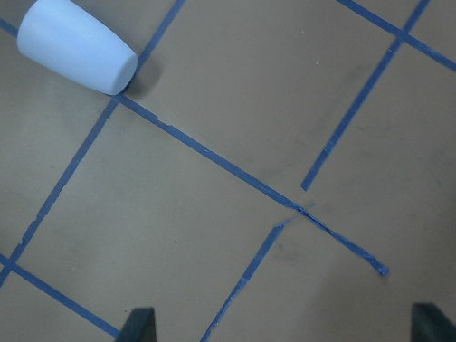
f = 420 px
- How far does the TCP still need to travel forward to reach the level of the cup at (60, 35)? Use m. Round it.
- Roughly 0.29 meters
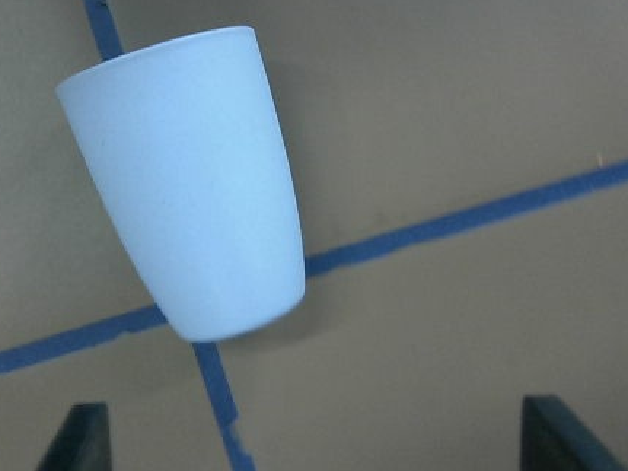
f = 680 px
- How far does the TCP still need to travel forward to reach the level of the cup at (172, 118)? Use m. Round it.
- Roughly 0.07 meters
